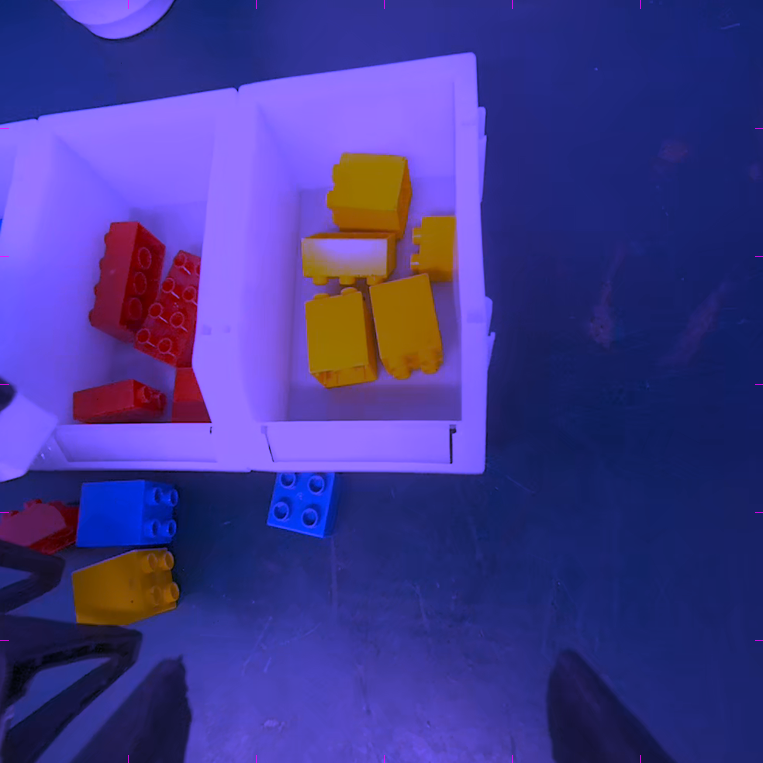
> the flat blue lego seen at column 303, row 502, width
3.4 cm
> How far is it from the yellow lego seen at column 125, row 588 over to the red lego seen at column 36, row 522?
6.6 cm
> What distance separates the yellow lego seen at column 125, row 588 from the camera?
27.2 cm
